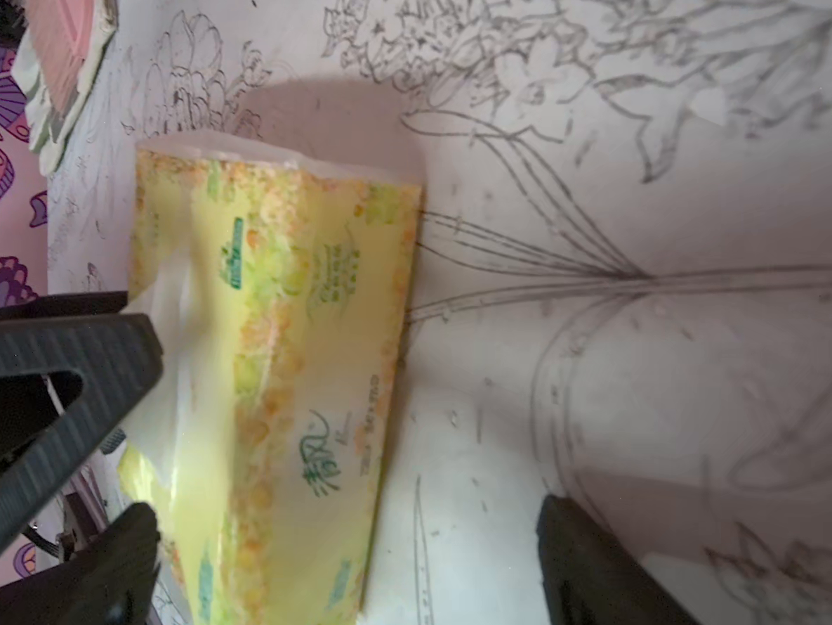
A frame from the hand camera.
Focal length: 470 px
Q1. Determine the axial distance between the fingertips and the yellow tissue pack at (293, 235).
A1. 27 millimeters

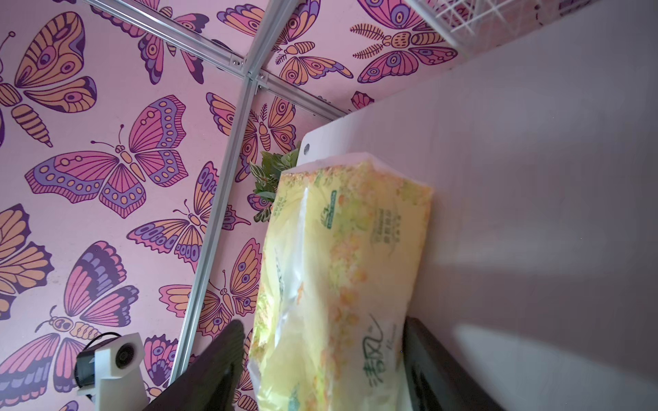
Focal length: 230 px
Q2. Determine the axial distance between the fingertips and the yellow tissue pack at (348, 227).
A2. 18 millimeters

